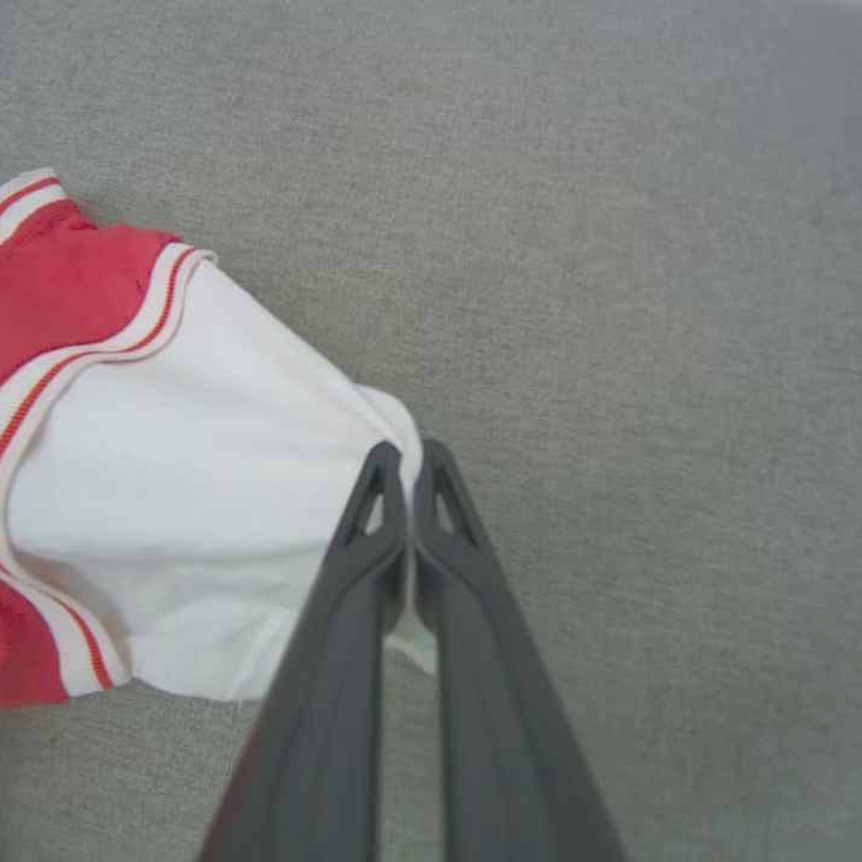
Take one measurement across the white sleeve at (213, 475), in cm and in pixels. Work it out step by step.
Physical size ≈ 9.2 cm
Edge pixels: (103, 624), (309, 346)
Size in pixels = √((309 − 103)² + (624 − 346)²) = 346 px
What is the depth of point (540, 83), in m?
0.242
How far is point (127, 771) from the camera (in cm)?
17.0
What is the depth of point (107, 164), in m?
0.226
